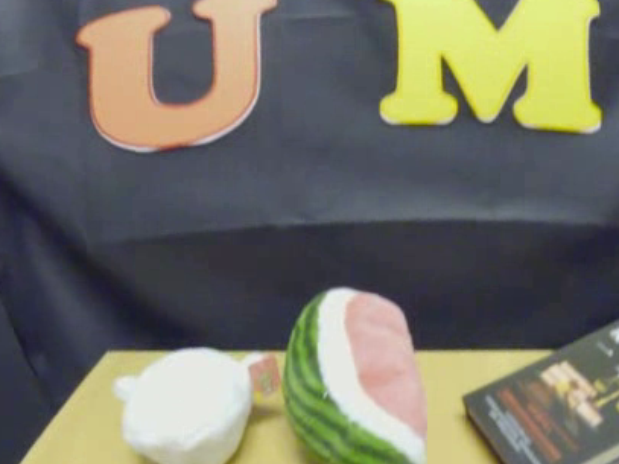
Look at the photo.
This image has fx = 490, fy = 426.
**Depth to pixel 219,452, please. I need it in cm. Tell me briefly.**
44.6 centimeters.

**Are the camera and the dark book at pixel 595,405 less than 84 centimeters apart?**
Yes

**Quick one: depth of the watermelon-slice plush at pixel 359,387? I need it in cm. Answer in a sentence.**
It's roughly 41.5 centimeters from the lens.

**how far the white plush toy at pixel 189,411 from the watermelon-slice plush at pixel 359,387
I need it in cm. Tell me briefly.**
Roughly 16.7 centimeters.

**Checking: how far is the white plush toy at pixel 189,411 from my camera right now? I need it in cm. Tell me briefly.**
Close to 42.9 centimeters.

